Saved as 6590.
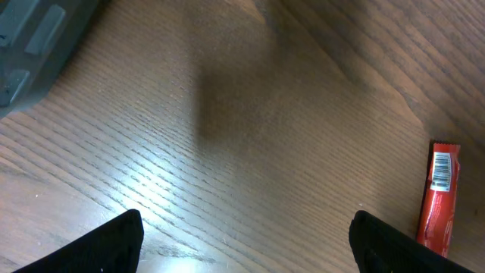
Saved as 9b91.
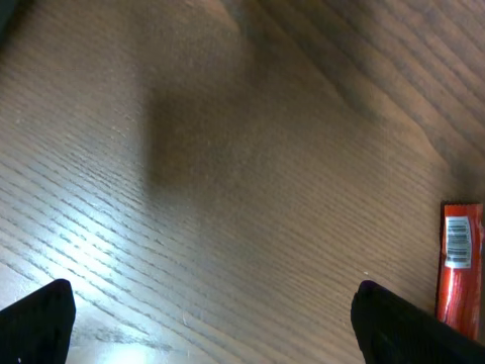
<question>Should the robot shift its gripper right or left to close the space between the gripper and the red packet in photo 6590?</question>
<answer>Right.</answer>
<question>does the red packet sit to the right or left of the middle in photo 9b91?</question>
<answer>Right.</answer>
